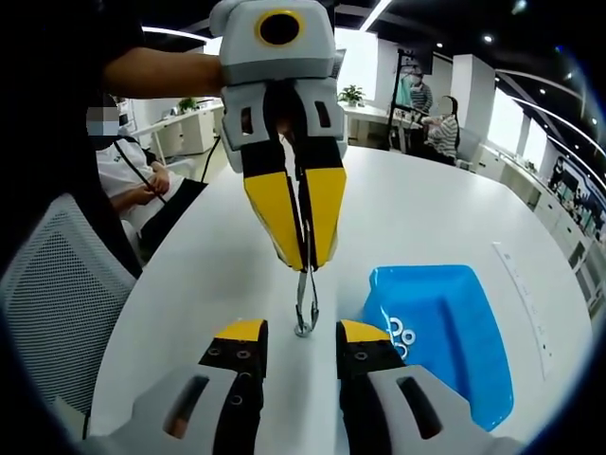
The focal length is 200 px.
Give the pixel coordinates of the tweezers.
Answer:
[305,295]

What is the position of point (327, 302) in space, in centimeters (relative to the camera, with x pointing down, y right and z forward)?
(7.0, 2.3, 18.8)

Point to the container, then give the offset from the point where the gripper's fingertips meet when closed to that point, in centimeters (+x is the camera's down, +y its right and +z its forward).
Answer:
(454,313), offset (2.6, 15.9, 3.3)

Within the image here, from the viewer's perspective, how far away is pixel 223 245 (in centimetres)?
24.4

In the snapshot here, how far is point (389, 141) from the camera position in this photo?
6.483 feet

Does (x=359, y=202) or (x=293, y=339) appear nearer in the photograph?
(x=293, y=339)

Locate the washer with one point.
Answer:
(302,331)

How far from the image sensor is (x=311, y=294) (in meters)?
0.195

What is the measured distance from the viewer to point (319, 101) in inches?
4.30

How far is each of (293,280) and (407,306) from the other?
0.412ft

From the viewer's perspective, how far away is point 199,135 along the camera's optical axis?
2597mm

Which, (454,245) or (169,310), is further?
(454,245)

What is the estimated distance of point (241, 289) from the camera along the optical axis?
19.6cm

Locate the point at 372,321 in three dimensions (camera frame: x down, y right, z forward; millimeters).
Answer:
(75, 57, 148)

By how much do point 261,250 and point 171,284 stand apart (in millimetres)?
120

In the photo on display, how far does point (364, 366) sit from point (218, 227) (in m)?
0.263

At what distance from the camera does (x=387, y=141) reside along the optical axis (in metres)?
1.937

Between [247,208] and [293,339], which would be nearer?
[293,339]

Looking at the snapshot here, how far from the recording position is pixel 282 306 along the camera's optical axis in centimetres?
18.4

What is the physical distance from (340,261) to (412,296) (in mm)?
93
